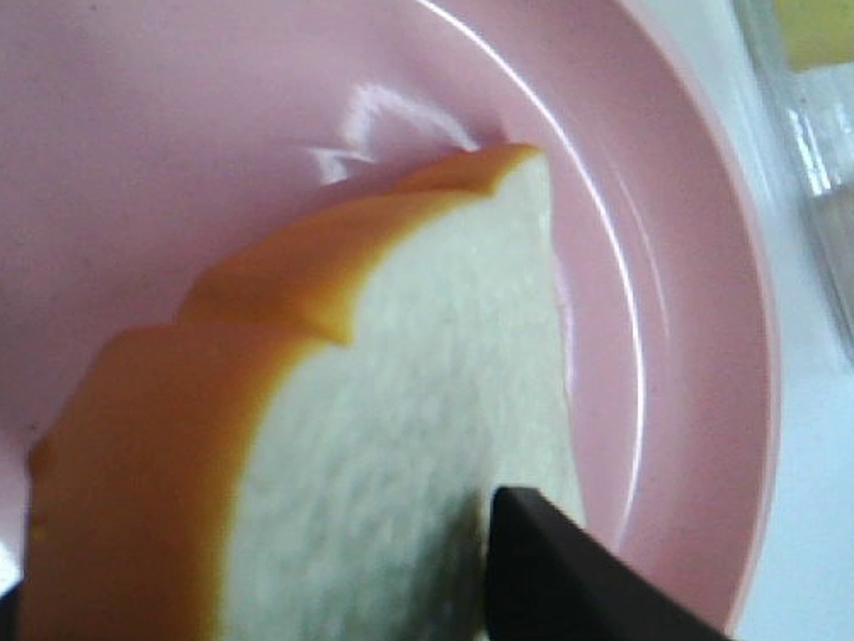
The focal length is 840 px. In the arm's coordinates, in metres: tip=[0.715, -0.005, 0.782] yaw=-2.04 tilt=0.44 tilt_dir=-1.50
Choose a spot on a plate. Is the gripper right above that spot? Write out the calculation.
Plate: pixel (22, 145)
Where the gripper would land: (315, 549)
Offset right in the image ≈ -0.035 m
Offset up in the image ≈ 0.058 m
Image right, in the arm's axes = (cos(yaw), sin(yaw)) = (cos(-2.04), sin(-2.04)) = (-0.452, -0.892)
Image up, in the arm's axes = (-sin(yaw), cos(yaw)) = (0.892, -0.452)
Move = offset right × image right + offset up × image up = -0.035 × (-0.452, -0.892) + 0.058 × (0.892, -0.452) = (0.068, 0.005) m
New position = tip + move = (0.715, -0.005) + (0.068, 0.005) = (0.783, 0.000) m
Length of the move = √(0.068² + 0.005²) = 0.068 m
Lined up (within 0.02 m)? 0.068 ≥ 0.02, so no
